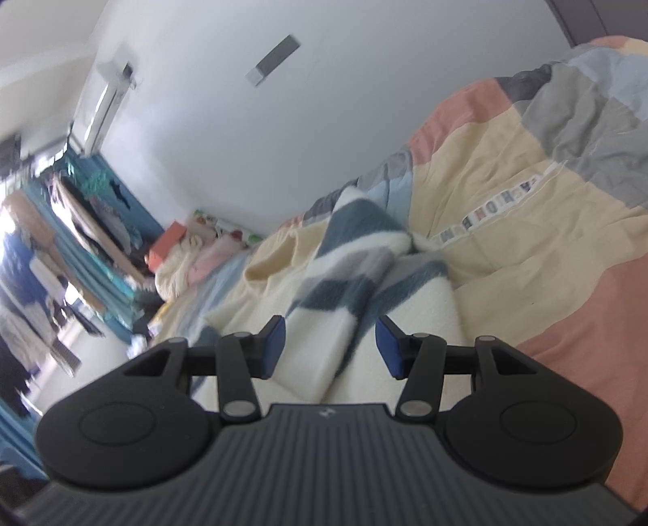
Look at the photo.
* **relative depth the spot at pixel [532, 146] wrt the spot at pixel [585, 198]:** 4.3 in
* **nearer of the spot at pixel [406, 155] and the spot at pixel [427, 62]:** The spot at pixel [406, 155]
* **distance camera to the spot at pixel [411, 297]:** 9.3 in
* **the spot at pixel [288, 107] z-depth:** 64.2 in
